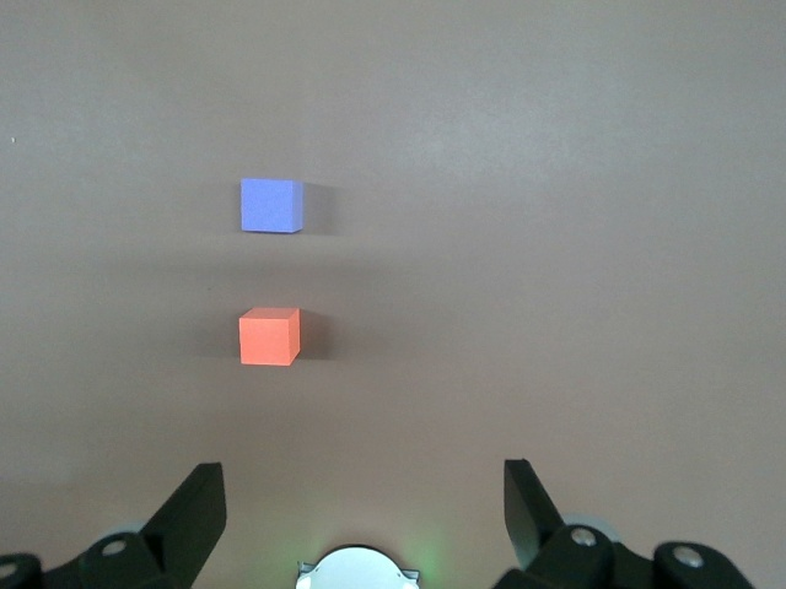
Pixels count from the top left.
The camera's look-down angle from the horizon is 77 degrees.
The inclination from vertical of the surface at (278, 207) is 88 degrees.
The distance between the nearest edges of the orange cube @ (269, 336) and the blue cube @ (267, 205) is 0.101 m.
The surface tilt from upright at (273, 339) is 89 degrees.
